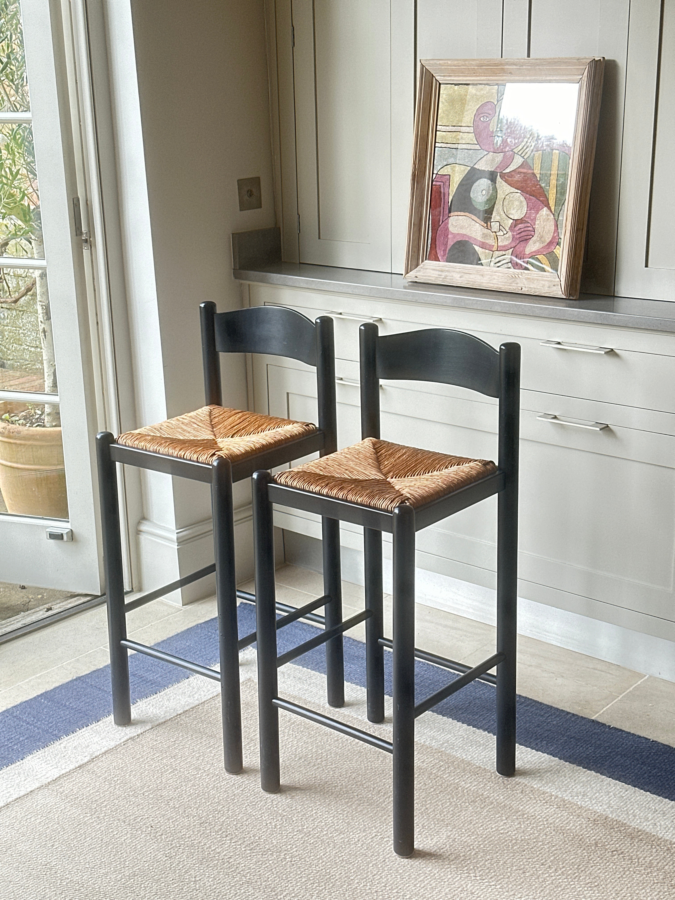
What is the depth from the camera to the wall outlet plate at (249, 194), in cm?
323.8
